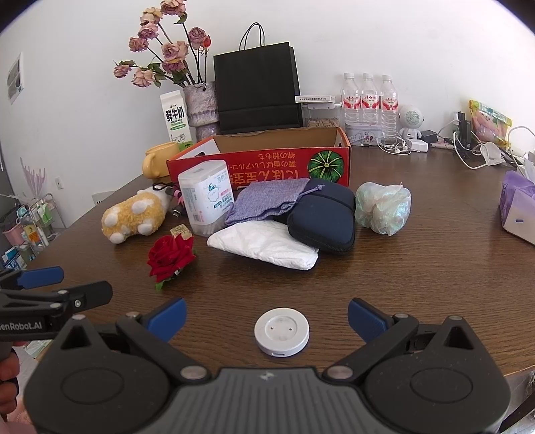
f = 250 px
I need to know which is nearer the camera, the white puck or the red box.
white puck

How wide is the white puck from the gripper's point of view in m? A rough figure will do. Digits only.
0.04

